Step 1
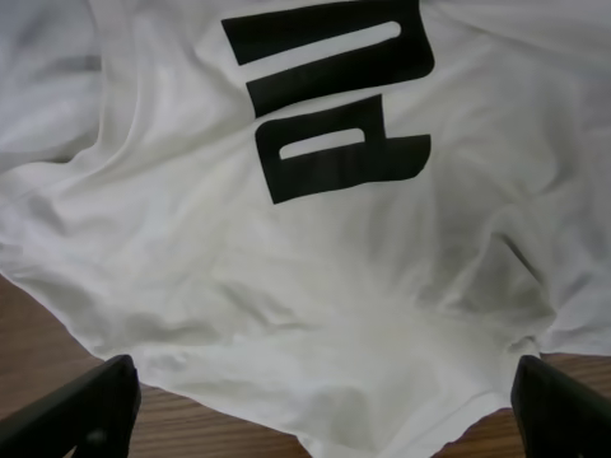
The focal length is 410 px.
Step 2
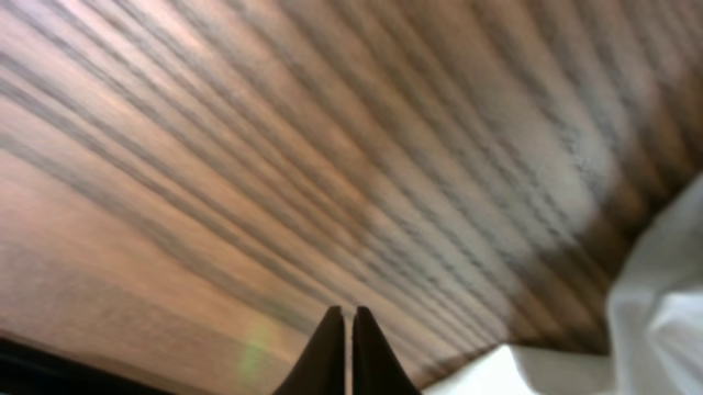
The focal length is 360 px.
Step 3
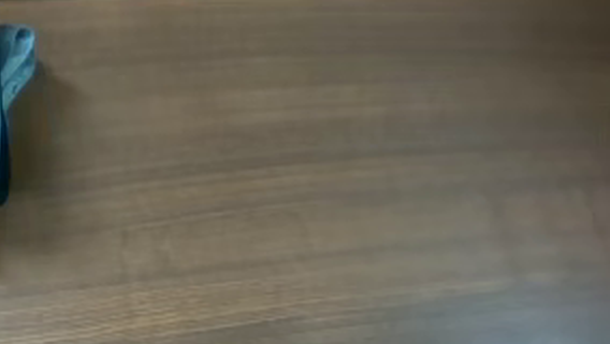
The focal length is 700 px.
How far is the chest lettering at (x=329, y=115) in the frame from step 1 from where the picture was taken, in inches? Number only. 7.9
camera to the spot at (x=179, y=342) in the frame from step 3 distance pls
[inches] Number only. 22.1
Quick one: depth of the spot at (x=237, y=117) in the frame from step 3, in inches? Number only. 27.5
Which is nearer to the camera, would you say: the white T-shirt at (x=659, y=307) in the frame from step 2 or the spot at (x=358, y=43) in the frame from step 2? spot at (x=358, y=43) in the frame from step 2
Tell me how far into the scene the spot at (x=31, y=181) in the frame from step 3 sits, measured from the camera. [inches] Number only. 23.7
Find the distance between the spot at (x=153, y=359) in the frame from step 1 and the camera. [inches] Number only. 9.8
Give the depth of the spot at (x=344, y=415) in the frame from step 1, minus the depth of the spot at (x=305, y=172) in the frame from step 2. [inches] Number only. 7.7
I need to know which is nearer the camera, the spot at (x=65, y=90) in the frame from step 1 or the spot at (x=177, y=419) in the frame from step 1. spot at (x=65, y=90) in the frame from step 1
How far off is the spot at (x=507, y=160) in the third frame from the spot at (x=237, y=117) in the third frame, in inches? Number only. 11.1
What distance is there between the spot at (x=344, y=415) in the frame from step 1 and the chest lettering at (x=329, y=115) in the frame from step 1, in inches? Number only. 7.8
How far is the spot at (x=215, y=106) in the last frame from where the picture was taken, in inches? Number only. 27.5
